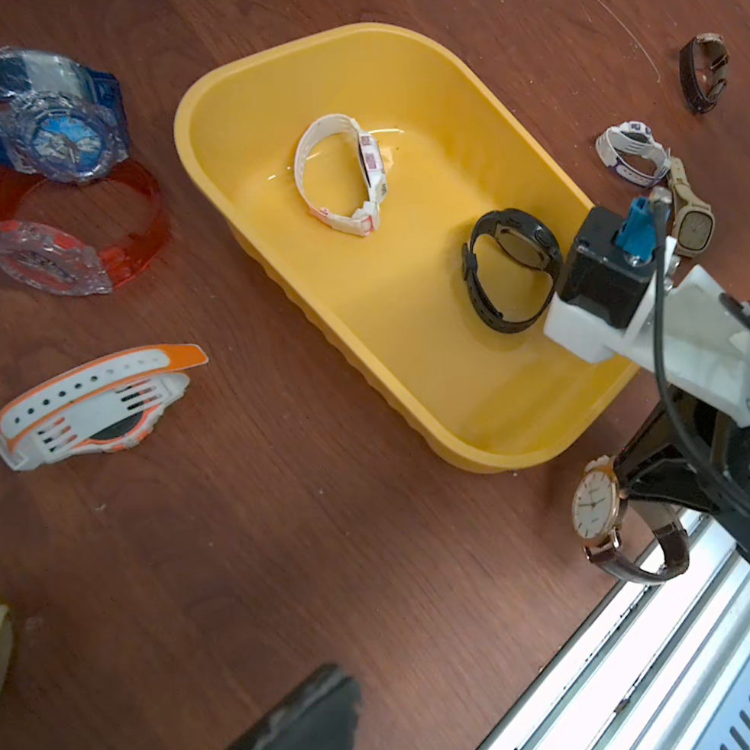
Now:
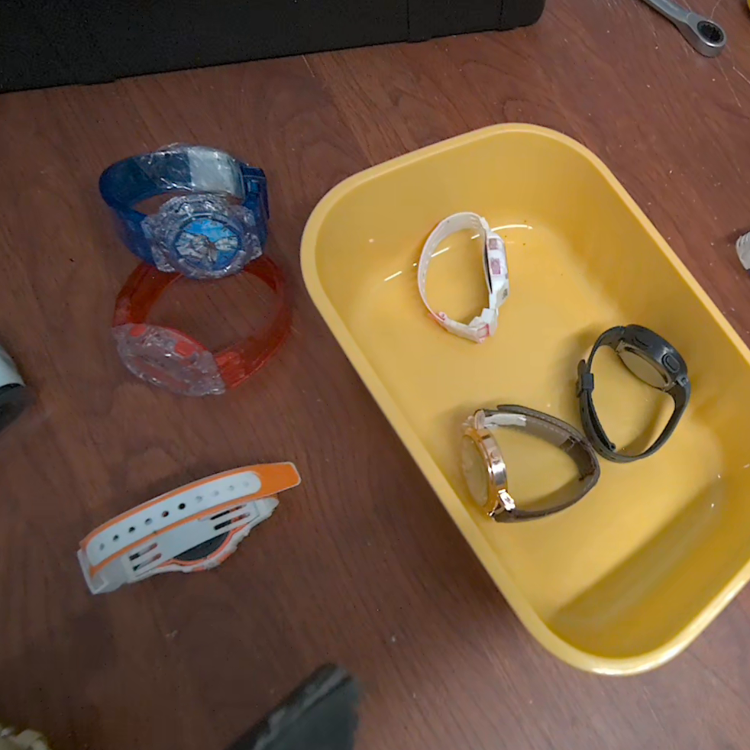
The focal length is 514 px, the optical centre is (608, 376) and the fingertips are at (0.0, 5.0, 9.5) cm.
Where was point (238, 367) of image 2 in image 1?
[123, 265]
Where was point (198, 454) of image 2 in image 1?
[94, 351]
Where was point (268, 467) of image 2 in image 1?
[173, 346]
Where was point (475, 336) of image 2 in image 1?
[360, 230]
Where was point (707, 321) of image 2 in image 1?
[572, 201]
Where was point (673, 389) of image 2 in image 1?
[549, 265]
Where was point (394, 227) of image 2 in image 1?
[266, 132]
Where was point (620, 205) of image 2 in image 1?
[484, 102]
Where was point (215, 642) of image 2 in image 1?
[147, 510]
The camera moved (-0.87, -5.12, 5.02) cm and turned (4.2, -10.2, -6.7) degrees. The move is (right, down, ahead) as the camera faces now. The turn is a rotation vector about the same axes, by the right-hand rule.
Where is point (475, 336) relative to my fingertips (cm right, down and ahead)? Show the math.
In image 1: (360, 230)
Lens distortion: small, but non-square pixels can throw off triangulation
Depth ≈ 28.1 cm
Right of the camera ≈ -7.3 cm
Down from the camera ≈ -2.0 cm
Offset = (right, down, depth) - fingertips = (-7.3, -2.0, 28.1) - (0.0, 5.0, 9.5) = (-7.3, -7.0, 18.6) cm
Between the fingers? no
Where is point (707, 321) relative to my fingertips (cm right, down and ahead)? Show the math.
In image 1: (572, 201)
Lens distortion: small, but non-square pixels can throw off triangulation
Depth ≈ 27.7 cm
Right of the camera ≈ 5.4 cm
Down from the camera ≈ -2.7 cm
Offset = (right, down, depth) - fingertips = (5.4, -2.7, 27.7) - (0.0, 5.0, 9.5) = (5.4, -7.7, 18.2) cm
Between the fingers? no
